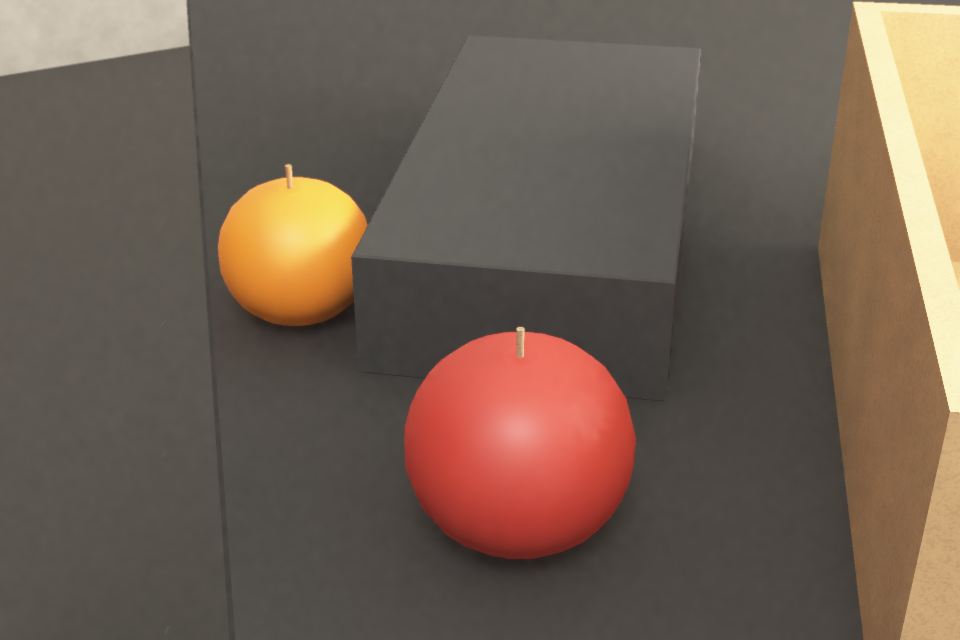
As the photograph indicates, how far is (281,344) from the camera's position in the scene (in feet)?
1.88

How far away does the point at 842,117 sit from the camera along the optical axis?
1.913ft

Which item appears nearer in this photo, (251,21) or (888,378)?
(888,378)

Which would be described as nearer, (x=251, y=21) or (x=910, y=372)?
(x=910, y=372)

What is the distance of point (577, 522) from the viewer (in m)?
0.43

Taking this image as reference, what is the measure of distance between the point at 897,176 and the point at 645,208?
0.454 feet

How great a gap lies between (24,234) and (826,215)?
2.00 m

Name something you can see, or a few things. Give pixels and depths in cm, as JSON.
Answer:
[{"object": "box", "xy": [537, 210], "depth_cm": 55.4}]

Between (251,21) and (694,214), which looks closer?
(694,214)

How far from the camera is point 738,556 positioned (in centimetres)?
45.8

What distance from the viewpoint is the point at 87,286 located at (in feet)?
7.28

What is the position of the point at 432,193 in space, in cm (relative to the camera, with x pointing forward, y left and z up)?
(56.8, 2.0, 5.3)

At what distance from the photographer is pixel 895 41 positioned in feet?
1.88

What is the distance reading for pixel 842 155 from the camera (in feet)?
1.88

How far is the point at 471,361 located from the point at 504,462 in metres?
0.04

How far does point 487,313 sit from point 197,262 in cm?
182.3

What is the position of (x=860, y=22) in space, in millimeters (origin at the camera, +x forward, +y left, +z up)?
(554, -156, 122)

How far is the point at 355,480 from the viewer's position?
495 millimetres
